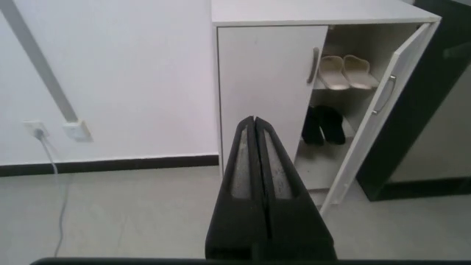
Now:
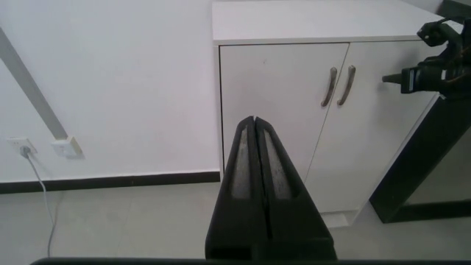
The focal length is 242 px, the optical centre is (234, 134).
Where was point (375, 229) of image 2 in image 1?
[363, 207]
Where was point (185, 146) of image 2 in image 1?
[187, 130]
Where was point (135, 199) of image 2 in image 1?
[140, 181]
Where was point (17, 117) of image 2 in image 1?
[33, 101]
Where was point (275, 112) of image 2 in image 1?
[266, 88]
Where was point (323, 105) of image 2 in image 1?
[308, 82]
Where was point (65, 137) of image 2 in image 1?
[76, 119]
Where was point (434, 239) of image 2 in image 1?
[416, 215]
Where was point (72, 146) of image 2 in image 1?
[82, 129]
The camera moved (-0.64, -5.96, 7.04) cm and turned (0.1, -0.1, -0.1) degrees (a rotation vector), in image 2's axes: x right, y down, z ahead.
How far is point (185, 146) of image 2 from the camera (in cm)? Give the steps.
Same point in image 1: (187, 130)
Lens distortion: small
With the camera's turn undone = (187, 130) rotated by (-0.1, 0.1, 0.1) degrees = (187, 130)
Shift in y = 130 − 146 = -16 px
Pixels from centre = 130 − 134 = -4 px
Depth = (focal length × move down − pixels from centre × move ahead) / shift = (242 × (-5.96) − (-4) × 7.04) / (-16) = (-1442.32 − (-28.16)) / (-16) = -1414.16 / (-16) = 88.4 cm
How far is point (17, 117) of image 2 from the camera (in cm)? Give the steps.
Same point in image 1: (33, 101)
Lens distortion: small
With the camera's turn undone = (33, 101) rotated by (-0.1, 0.1, 0.1) degrees = (34, 101)
Shift in x = 34 − 17 = 17 px
Pixels from centre = 34 − 234 = -200 px
Depth = (focal length × move right − pixels from centre × move ahead) / shift = (242 × (-0.64) − (-200) × 7.04) / 17 = (-154.88 − (-1408)) / 17 = 1253.12 / 17 = 73.7 cm
